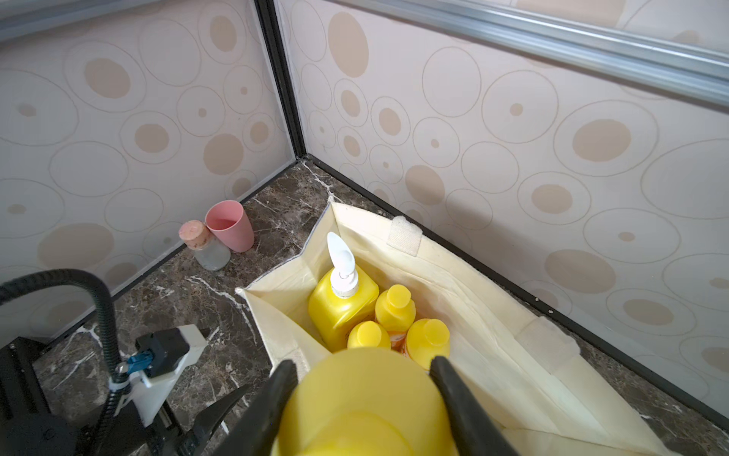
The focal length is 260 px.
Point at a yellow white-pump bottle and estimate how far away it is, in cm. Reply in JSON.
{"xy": [343, 298], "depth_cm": 31.6}
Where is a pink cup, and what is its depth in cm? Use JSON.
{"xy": [236, 228], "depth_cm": 53.9}
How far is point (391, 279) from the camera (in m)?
0.366
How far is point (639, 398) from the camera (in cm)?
44.9
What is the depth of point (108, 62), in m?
0.422
